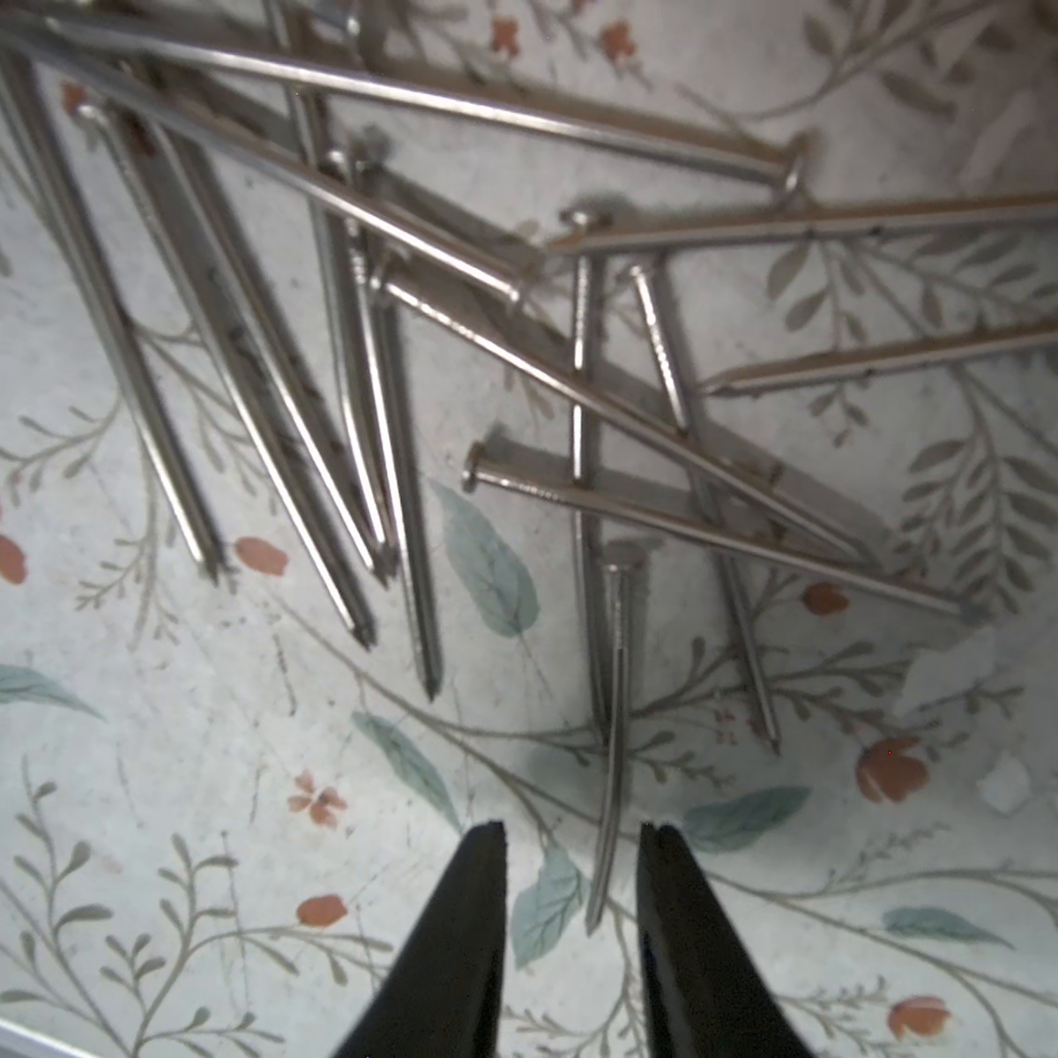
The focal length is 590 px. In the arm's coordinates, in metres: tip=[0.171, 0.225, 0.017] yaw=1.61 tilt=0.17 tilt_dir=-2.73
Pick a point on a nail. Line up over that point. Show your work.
Nail: pixel (647, 284)
Spot straight below the gripper: (588, 801)
Offset right in the image: about 0.007 m
Offset up in the image: about 0.081 m
Image right, in the arm's axes = (cos(yaw), sin(yaw)) = (cos(1.61), sin(1.61)) = (-0.039, 0.999)
Image up, in the arm's axes = (-sin(yaw), cos(yaw)) = (-0.999, -0.039)
Move = offset right * image right + offset up * image up = 0.007 * (-0.039, 0.999) + 0.081 * (-0.999, -0.039) = (-0.081, 0.004) m
Goal = tip + move = (0.171, 0.225) + (-0.081, 0.004) = (0.090, 0.229) m
Distance to move = sqrt((-0.081)^2 + 0.004^2) = 0.081 m
Lined up already (within 0.02 m)? 0.081 >= 0.02, so no
